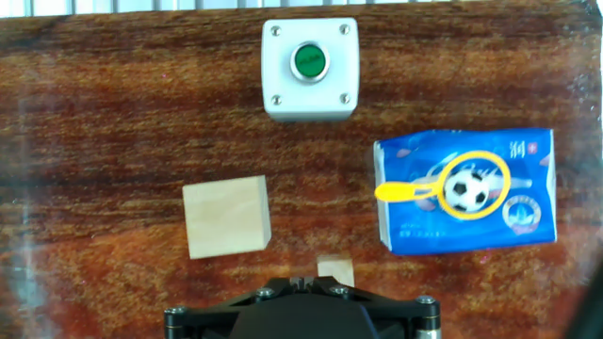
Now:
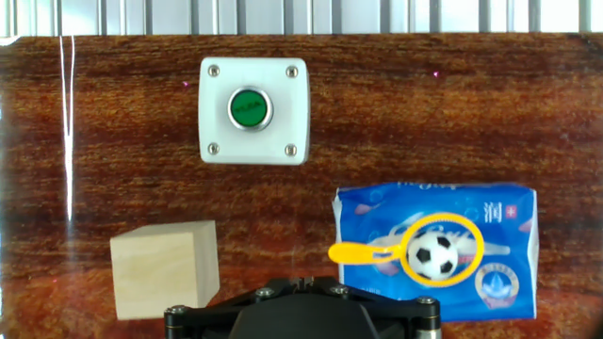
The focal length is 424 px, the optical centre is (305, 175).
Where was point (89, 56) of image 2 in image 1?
[146, 29]
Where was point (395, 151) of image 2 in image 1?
[425, 106]
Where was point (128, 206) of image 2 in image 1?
[185, 166]
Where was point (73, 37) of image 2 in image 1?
[131, 13]
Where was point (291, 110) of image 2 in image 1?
[344, 63]
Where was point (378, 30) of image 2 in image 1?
[406, 1]
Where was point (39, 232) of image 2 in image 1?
[100, 193]
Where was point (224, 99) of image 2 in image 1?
[287, 54]
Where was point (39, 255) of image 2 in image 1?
[100, 215]
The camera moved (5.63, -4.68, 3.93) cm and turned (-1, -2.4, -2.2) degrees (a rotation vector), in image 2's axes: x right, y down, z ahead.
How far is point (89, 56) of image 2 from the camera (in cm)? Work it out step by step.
In image 1: (146, 29)
Lens distortion: small
With the camera's turn undone = (146, 29) rotated by (1, 2.4, 2.2) degrees = (171, 17)
Parallax in x = 171 - 89 = 82 px
Pixels from centre = 171 - 305 = -134 px
Depth = (focal length * move right - pixels from centre * move ahead) / parallax = (424 * 5.63 - (-134) * 3.93) / 82 = (2387.12 - (-526.62)) / 82 = 2913.74 / 82 = 35.5 cm
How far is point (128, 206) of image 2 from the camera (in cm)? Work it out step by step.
In image 1: (185, 166)
Lens distortion: small
With the camera's turn undone = (185, 166) rotated by (1, 2.4, 2.2) degrees = (204, 155)
Parallax in x = 204 - 128 = 76 px
Pixels from centre = 204 - 305 = -101 px
Depth = (focal length * move right - pixels from centre * move ahead) / parallax = (424 * 5.63 - (-101) * 3.93) / 76 = (2387.12 - (-396.93)) / 76 = 2784.05 / 76 = 36.6 cm
